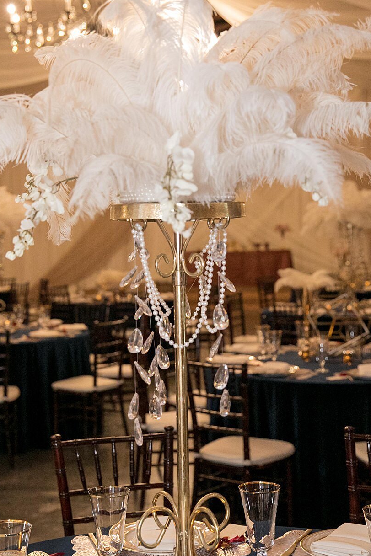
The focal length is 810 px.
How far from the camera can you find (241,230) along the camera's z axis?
1610cm

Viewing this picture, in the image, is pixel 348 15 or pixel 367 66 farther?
pixel 367 66

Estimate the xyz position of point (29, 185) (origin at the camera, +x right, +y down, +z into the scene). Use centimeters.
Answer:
(-34, -20, 173)

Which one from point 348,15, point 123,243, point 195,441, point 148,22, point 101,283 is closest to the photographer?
point 148,22

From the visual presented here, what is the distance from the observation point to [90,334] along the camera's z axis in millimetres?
6601

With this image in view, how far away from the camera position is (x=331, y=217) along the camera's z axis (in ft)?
28.4

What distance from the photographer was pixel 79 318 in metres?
8.77

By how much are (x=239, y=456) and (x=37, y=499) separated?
1.59 meters

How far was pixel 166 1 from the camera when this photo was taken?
5.36 feet

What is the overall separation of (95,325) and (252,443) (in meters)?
1.86

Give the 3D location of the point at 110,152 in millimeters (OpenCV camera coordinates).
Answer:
(-144, -242, 1550)

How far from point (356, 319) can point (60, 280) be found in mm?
8977

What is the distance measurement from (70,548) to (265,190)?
12731mm

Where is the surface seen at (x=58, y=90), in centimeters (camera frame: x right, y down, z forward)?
(-25, -38, 160)

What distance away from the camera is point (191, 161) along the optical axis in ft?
4.70

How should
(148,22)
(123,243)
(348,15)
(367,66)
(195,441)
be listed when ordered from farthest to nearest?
(123,243) → (367,66) → (348,15) → (195,441) → (148,22)

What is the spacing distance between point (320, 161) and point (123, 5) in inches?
21.3

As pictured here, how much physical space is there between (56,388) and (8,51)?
8.79 ft

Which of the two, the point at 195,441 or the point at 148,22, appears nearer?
the point at 148,22

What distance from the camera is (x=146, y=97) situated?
1.59 metres

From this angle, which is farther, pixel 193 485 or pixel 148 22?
pixel 193 485

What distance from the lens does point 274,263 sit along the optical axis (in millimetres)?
14831

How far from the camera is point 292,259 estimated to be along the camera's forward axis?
15.3 m
